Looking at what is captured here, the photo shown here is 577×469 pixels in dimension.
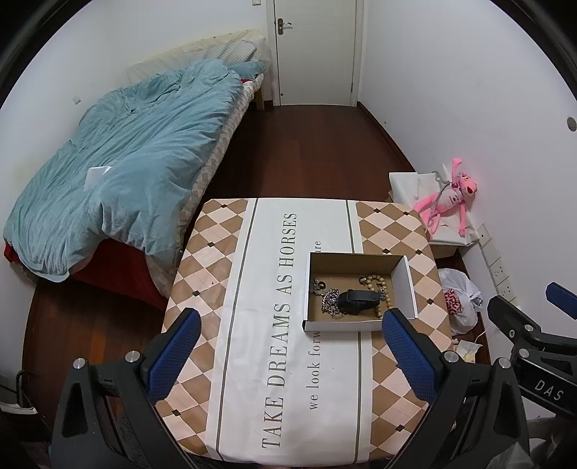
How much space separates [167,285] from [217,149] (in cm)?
52.5

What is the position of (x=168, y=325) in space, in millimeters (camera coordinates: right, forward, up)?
(-235, 361, -154)

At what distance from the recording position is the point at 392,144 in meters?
1.477

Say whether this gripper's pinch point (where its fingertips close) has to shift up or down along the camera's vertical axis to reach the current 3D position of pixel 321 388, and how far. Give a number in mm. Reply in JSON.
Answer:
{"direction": "down", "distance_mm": 194}

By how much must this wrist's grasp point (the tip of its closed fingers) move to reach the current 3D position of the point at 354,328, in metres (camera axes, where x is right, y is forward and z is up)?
(0.106, 0.204, -0.102)

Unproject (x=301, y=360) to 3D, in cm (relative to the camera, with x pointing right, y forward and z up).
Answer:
(1.9, 32.9, -18.9)

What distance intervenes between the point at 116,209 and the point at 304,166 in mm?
1191

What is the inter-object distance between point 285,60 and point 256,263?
7.305 ft

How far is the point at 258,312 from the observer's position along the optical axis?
0.381 meters

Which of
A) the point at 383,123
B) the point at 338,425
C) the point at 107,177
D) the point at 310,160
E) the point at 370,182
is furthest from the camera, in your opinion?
the point at 383,123

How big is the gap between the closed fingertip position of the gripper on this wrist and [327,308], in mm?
265

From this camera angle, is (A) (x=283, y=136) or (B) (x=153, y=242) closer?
(B) (x=153, y=242)

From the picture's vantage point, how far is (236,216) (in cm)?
51.7

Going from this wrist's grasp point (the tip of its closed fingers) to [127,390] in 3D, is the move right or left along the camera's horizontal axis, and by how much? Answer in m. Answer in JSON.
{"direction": "left", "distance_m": 0.054}

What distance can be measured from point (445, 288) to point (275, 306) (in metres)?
0.706

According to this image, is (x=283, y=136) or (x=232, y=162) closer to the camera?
(x=232, y=162)

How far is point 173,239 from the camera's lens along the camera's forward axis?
1.500 feet

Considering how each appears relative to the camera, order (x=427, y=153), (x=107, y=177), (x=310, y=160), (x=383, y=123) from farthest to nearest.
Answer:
(x=383, y=123) → (x=310, y=160) → (x=427, y=153) → (x=107, y=177)

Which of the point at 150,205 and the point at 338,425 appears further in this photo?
the point at 150,205

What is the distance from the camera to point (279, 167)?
1377mm

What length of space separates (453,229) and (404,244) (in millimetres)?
574

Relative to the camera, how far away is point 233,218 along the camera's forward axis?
0.514m

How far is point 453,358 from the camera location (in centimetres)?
6.1

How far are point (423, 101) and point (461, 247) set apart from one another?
2.819 ft

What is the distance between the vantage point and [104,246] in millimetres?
440

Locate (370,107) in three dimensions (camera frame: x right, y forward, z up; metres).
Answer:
(0.793, 1.781, 1.360)

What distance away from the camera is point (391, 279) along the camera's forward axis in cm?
40.2
